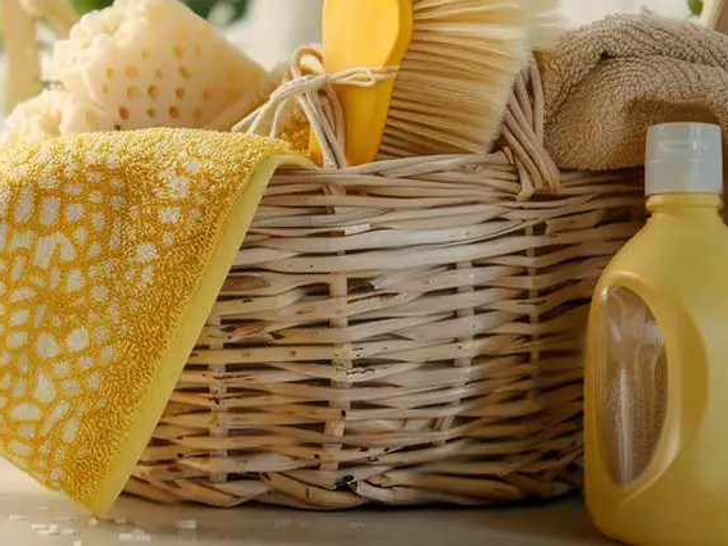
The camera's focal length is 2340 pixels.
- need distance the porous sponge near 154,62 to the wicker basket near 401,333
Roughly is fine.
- 20 centimeters
